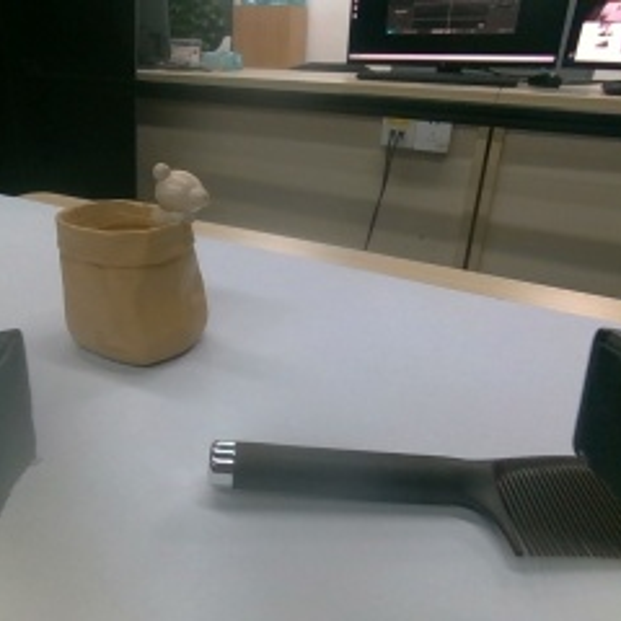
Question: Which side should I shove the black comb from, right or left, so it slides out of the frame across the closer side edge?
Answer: Left.

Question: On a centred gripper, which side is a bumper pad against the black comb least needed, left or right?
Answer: Left.

